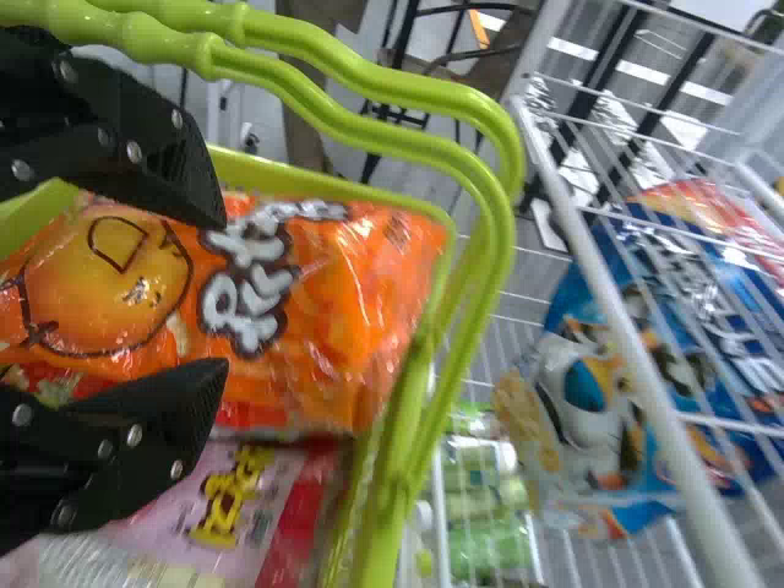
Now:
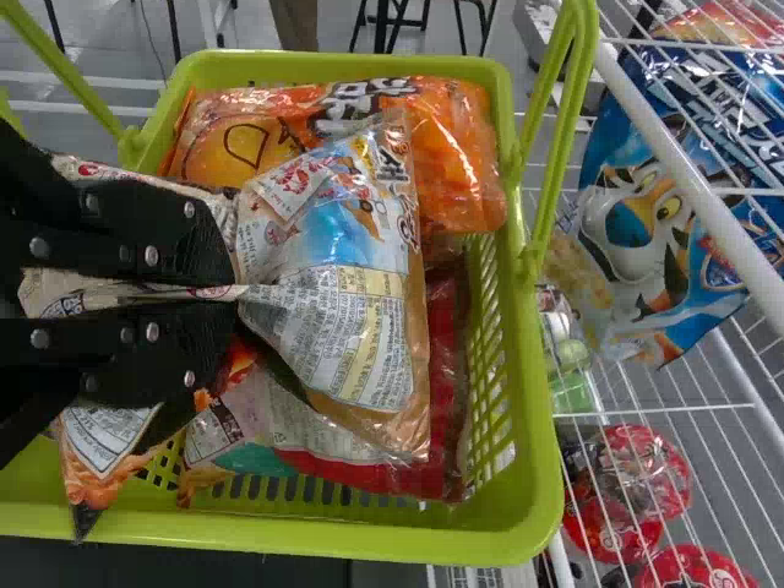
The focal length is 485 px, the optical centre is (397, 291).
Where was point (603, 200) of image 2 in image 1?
[563, 353]
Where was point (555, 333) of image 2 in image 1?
[499, 469]
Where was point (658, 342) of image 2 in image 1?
[603, 519]
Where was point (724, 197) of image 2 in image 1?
[686, 383]
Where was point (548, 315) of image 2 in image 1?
[494, 446]
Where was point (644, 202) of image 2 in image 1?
[605, 367]
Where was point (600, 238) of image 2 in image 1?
[556, 392]
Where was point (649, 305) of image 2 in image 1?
[598, 480]
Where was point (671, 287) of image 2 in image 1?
[625, 464]
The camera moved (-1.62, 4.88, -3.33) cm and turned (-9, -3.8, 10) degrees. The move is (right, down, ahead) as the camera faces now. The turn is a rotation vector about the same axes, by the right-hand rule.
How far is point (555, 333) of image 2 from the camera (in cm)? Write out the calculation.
In image 1: (499, 469)
Lens distortion: small
Without the rotation = (499, 469) rotated by (9, 3.8, -10) degrees = (550, 367)
Shift in y = 367 - 333 = 34 px
Pixels from centre = 367 - 291 = 76 px
Depth = (focal length × move down - pixels from centre × move ahead) / shift = (485 × 4.88 - 76 × (-3.33)) / 34 = (2366.8 - (-253.08)) / 34 = 2619.88 / 34 = 77.1 cm
